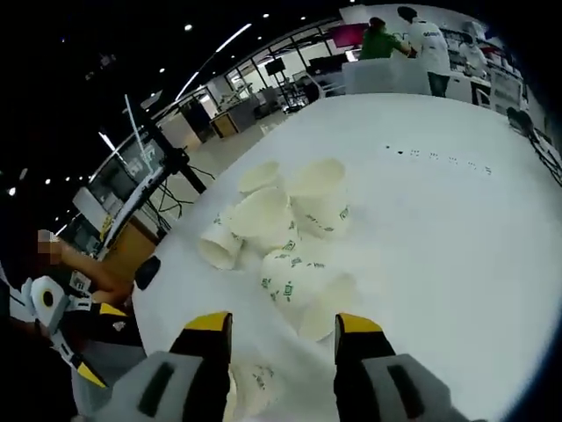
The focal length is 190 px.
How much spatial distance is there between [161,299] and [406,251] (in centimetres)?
43.1

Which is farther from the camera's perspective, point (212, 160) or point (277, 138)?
point (212, 160)

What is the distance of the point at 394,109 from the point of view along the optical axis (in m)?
0.44

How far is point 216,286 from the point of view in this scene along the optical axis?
26.7 cm

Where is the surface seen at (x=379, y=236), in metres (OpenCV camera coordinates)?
(0.123, 0.013, 0.209)

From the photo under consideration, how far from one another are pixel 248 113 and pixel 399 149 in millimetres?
4854

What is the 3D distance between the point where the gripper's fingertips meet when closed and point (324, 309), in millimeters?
29

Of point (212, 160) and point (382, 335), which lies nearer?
point (382, 335)

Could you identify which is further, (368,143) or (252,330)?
(368,143)

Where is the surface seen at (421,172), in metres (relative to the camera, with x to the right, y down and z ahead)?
(0.237, -0.090, 0.240)

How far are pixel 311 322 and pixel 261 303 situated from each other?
100mm

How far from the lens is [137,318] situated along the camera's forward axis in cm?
29.3

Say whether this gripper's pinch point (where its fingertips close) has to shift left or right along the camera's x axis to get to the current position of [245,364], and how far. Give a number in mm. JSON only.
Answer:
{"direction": "left", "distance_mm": 54}

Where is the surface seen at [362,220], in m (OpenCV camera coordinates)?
(0.110, -0.007, 0.237)

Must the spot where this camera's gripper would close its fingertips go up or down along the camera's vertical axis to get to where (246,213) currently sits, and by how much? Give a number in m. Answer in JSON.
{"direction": "up", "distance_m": 0.070}

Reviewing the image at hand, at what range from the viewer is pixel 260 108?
4294mm

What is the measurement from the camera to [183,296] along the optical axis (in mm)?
282

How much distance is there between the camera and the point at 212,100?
4.58 metres

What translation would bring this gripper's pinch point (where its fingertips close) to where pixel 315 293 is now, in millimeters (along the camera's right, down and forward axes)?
(14, -5, 2)

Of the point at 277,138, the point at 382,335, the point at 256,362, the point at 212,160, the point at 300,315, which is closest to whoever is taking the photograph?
the point at 382,335

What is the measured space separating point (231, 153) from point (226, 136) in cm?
164.2

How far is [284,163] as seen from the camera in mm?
435

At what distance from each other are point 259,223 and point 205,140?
6.07 m

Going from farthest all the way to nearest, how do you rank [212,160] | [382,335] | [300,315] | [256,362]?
[212,160] > [256,362] > [300,315] > [382,335]

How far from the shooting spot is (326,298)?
13.4 cm

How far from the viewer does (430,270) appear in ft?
0.49

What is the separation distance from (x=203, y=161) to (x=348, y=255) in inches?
180.79
